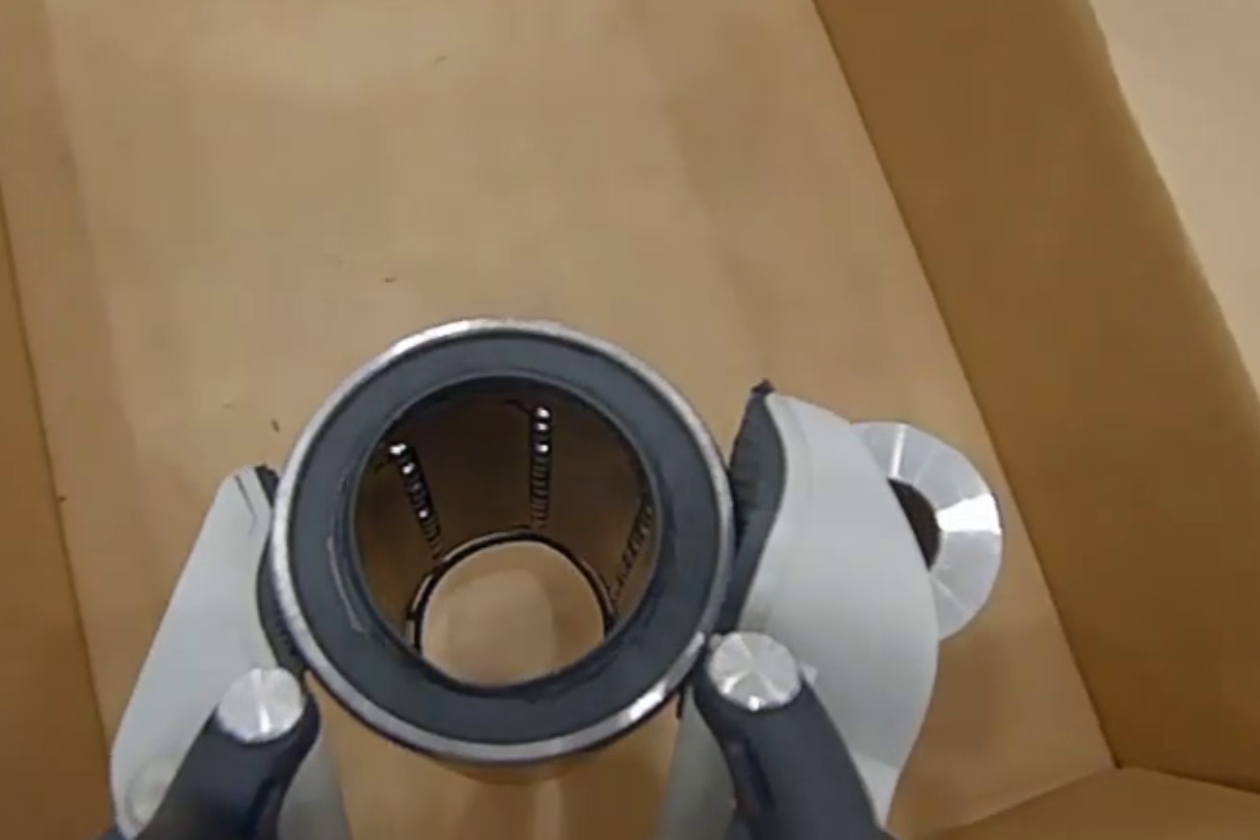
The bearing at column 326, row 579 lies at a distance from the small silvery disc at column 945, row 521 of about 10.1 centimetres.
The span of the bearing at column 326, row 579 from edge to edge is 5.2 centimetres.
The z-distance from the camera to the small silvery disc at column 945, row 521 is 14.8 centimetres.
